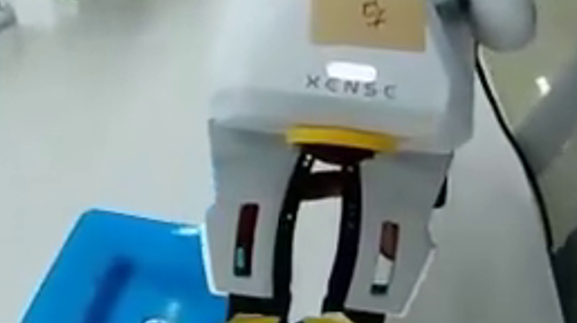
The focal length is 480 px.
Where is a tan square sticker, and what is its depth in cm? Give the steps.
Pixel: (369, 12)
Endpoints: (309, 12), (426, 19)
Size in the image = √((426 − 309)² + (19 − 12)²) = 117 px
True size ≈ 2.6 cm
Distance from the camera = focal length × true size / size in the image = 480 × 2.6 / 117 = 10.7 cm
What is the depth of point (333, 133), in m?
0.104
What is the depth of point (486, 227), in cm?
32.6
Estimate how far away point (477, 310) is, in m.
0.273
